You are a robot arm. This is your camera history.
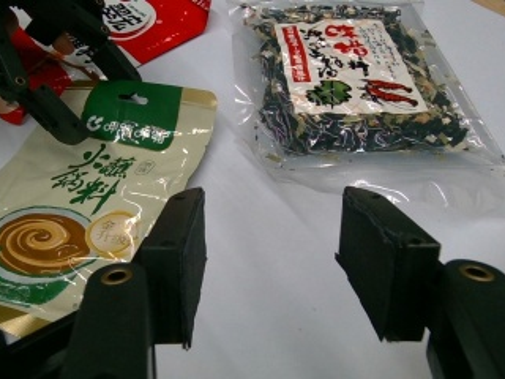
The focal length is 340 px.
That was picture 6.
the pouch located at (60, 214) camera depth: 0.195m
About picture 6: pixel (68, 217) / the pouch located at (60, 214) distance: 0.006m
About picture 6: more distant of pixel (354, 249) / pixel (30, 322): pixel (30, 322)
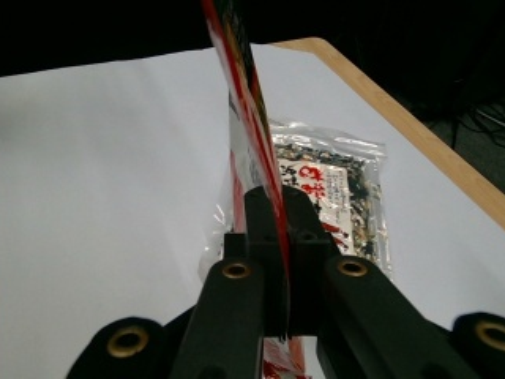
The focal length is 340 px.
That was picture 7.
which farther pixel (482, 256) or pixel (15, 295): pixel (482, 256)
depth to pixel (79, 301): 0.289m
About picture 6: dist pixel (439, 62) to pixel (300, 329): 0.245m
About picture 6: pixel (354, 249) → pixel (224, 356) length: 0.110m
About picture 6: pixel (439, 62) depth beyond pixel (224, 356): 0.116m
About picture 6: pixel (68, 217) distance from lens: 0.193m
